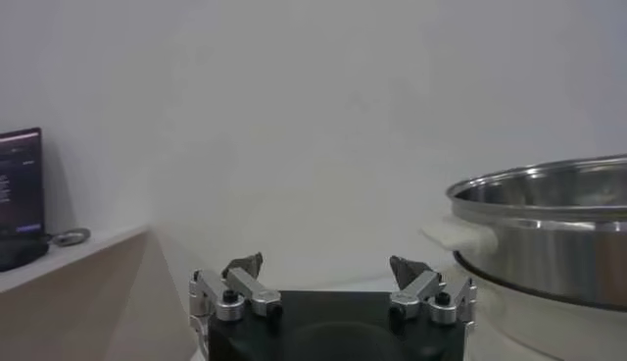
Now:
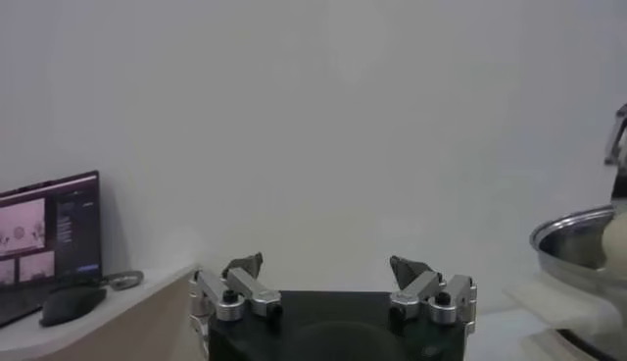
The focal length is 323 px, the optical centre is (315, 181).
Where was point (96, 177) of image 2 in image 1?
[38, 134]
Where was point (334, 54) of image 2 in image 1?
[290, 22]
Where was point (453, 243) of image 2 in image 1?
[393, 208]
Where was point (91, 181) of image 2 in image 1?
[32, 139]
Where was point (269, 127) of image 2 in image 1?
[224, 90]
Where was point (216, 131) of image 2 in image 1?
[169, 93]
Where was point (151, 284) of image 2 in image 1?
[98, 241]
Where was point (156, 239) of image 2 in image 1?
[104, 201]
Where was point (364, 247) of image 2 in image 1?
[313, 211]
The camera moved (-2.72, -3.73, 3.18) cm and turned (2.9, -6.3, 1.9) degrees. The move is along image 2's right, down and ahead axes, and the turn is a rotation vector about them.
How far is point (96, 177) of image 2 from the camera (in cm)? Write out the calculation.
In image 1: (38, 134)
Lens distortion: small
With the camera's turn undone = (38, 134) rotated by (-2.9, 6.3, -1.9) degrees = (95, 162)
Shift in y = 162 − 177 = -15 px
Pixels from centre = 162 − 181 = -19 px
Depth = (focal length × move down − pixels from centre × move ahead) ÷ shift = (323 × (-3.73) − (-19) × 3.18) ÷ (-15) = (-1204.79 − (-60.42)) ÷ (-15) = -1144.37 ÷ (-15) = 76.3 cm
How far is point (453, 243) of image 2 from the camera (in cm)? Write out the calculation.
In image 1: (393, 208)
Lens distortion: small
With the camera's turn undone = (393, 208) rotated by (-2.9, 6.3, -1.9) degrees = (433, 222)
Shift in y = 222 − 243 = -21 px
Pixels from centre = 222 − 181 = 41 px
Depth = (focal length × move down − pixels from centre × move ahead) ÷ shift = (323 × (-3.73) − 41 × 3.18) ÷ (-21) = (-1204.79 − 130.38) ÷ (-21) = -1335.17 ÷ (-21) = 63.6 cm
